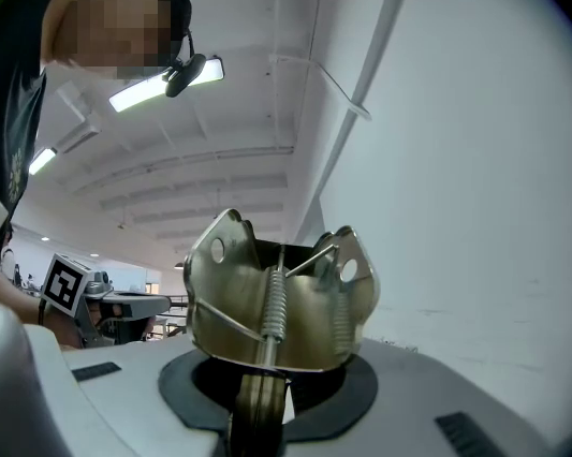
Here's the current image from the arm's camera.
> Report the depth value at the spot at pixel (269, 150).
Approx. 2.61m
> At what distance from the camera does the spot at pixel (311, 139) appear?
Approx. 1.73m
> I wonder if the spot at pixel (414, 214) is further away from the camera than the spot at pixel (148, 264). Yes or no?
No
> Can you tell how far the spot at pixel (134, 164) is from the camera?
Approx. 2.15m
